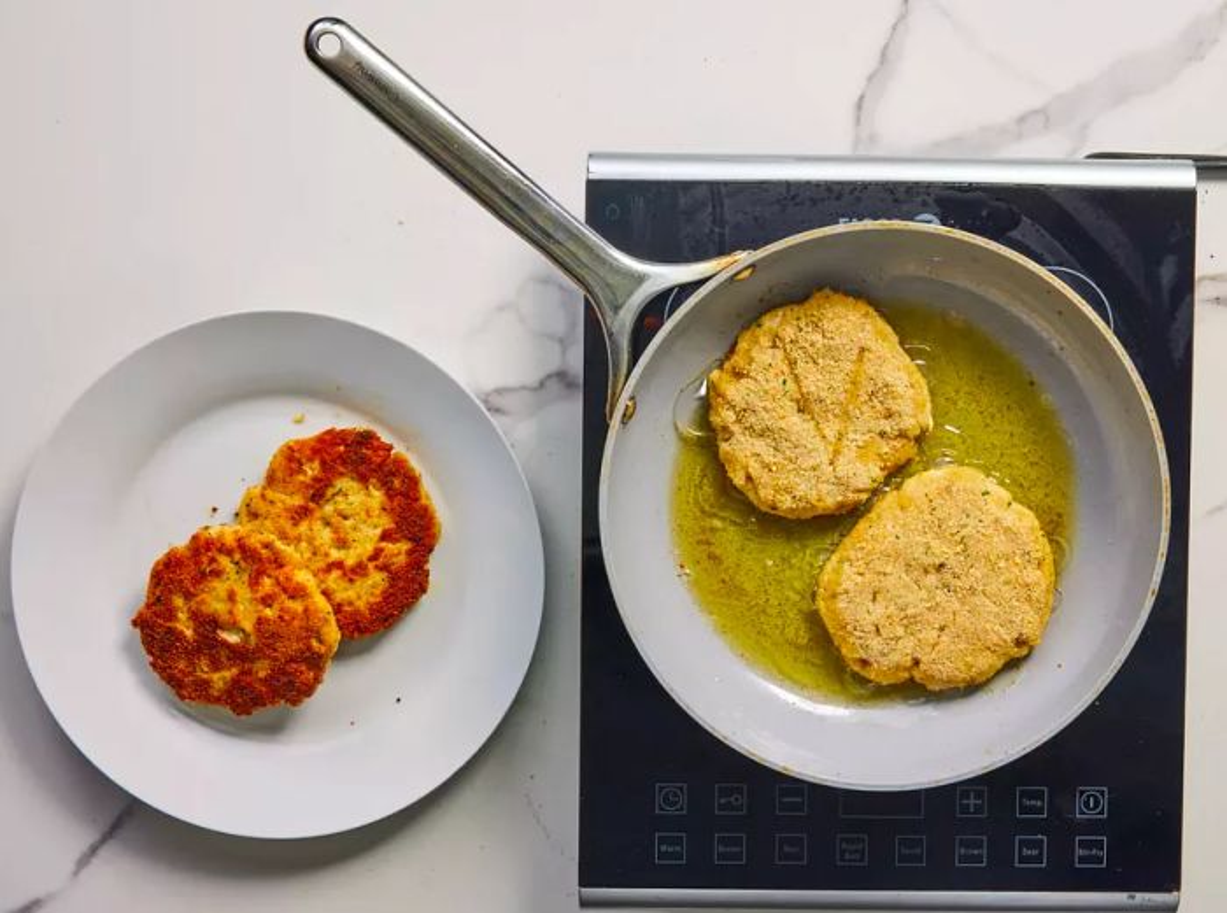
[INFO] the frying pan z distance from camera: 89 centimetres
[INFO] the induction cooktop distance from lens: 92 centimetres
[INFO] the browned patty with red paprika crust at [351, 523] distance from lens: 95 centimetres
